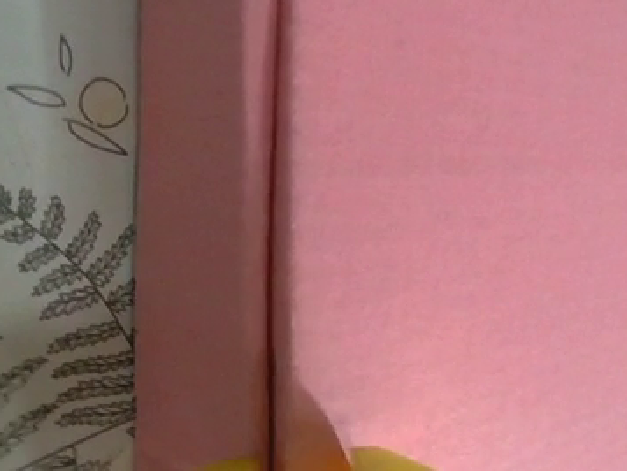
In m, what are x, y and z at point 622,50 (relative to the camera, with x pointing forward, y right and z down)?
(0.125, 0.056, -0.034)

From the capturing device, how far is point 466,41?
98 mm

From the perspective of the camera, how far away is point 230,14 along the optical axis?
0.08 metres

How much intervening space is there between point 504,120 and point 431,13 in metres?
0.02

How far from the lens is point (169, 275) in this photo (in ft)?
0.31

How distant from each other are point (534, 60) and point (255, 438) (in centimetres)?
7.1

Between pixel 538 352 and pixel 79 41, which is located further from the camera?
pixel 538 352

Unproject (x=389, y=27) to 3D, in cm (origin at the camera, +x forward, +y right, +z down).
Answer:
(8.8, 1.0, -2.7)

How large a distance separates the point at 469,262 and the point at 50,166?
6.3 cm

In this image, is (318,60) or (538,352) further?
(538,352)

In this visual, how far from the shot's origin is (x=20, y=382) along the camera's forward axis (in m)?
0.10

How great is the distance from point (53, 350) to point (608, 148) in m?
0.10

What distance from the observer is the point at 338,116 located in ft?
0.28

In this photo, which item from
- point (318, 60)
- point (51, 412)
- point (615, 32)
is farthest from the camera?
point (615, 32)

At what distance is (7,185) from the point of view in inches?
3.61

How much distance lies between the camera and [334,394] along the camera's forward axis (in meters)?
0.09

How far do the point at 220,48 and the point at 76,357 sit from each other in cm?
5.3

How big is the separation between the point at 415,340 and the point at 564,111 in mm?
48

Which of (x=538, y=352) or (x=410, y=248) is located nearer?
(x=410, y=248)

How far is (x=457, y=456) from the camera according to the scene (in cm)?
10.8

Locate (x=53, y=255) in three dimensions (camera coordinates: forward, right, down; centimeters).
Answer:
(9.8, -3.8, 0.3)

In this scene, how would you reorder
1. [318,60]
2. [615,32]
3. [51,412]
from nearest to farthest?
[318,60]
[51,412]
[615,32]

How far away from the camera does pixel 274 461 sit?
0.280ft
